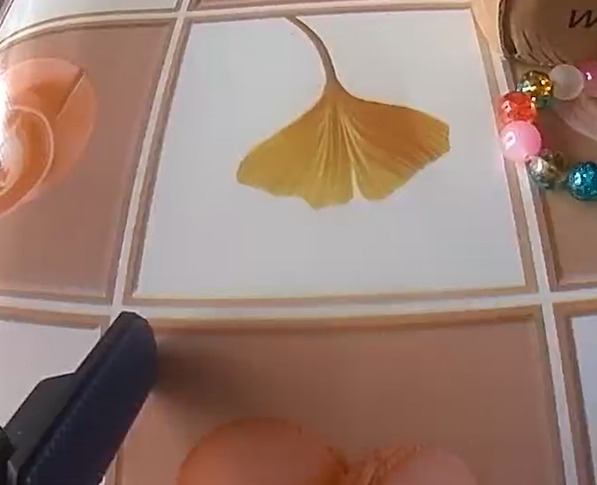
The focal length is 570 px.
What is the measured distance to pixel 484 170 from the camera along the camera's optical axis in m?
0.132

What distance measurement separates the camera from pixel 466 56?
150 mm

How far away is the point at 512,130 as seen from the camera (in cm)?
13.0

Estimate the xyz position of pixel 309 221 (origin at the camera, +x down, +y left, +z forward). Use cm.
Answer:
(-0.5, -0.3, 13.2)

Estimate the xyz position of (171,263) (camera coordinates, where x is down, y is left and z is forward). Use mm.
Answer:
(5, 30, 131)

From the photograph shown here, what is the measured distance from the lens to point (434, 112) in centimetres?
14.2

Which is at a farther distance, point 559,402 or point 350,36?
point 350,36

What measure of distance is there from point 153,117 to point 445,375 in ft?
0.334

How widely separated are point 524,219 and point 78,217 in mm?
111

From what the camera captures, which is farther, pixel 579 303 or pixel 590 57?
pixel 590 57

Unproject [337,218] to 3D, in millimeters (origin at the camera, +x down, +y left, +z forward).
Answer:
(-6, -9, 131)

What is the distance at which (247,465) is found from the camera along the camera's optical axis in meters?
0.109

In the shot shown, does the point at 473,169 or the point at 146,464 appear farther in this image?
the point at 473,169

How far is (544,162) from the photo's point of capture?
0.126m

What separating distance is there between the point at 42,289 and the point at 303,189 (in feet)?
0.231

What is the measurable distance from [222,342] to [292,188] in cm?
4.1

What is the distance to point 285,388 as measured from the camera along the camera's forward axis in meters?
0.115

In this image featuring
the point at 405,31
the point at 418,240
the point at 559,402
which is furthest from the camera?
the point at 405,31

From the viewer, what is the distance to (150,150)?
0.146 m

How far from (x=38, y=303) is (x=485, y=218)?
110 mm

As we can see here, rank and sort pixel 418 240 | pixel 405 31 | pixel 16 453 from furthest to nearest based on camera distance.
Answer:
1. pixel 405 31
2. pixel 418 240
3. pixel 16 453

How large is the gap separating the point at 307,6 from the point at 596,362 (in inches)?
5.17

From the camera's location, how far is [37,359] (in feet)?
0.404
